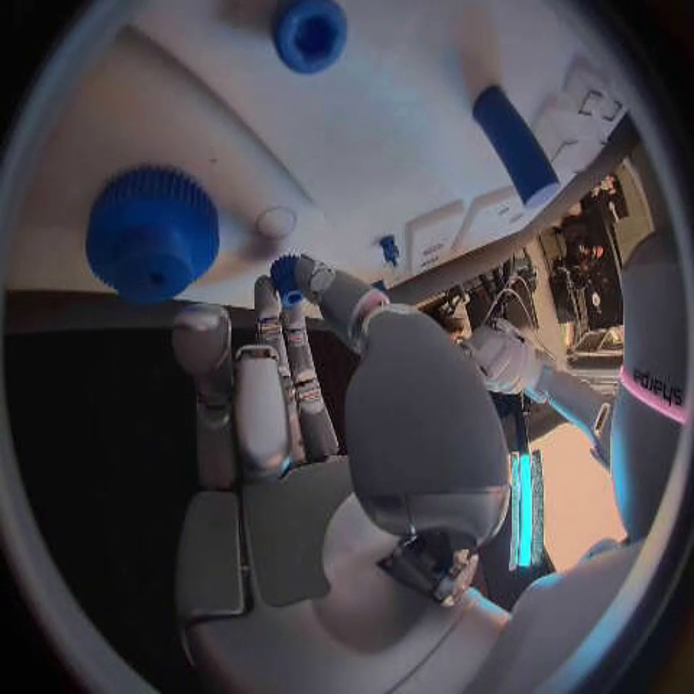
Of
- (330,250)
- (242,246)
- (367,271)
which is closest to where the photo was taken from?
(242,246)

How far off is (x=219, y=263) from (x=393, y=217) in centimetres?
12.4

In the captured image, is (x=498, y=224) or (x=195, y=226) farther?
(x=498, y=224)

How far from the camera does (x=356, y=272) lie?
204 millimetres

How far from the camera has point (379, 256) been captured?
189 mm

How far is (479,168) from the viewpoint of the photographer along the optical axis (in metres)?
0.094

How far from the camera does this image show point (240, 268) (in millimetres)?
117

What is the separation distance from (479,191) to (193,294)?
234mm

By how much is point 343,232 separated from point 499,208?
6.23 inches

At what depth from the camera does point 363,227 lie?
0.435 feet

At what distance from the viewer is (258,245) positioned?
4.14 inches

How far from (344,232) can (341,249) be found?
0.84 inches

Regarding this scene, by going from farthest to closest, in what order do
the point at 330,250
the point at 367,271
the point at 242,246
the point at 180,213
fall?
the point at 367,271 > the point at 330,250 > the point at 242,246 > the point at 180,213

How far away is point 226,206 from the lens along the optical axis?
7.0 cm

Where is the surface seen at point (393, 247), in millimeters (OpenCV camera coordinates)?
(45, -69, 157)

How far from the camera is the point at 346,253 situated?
159 millimetres

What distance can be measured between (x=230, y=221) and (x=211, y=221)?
0.017 metres

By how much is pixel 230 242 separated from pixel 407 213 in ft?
0.403

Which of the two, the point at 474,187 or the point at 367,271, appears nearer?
the point at 474,187

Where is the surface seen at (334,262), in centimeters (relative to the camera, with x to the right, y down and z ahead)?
(-0.6, -6.0, 16.5)

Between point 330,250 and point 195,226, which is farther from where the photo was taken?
point 330,250

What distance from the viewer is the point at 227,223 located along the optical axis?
0.261 feet

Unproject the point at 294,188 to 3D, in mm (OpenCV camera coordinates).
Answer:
(-22, -60, 79)
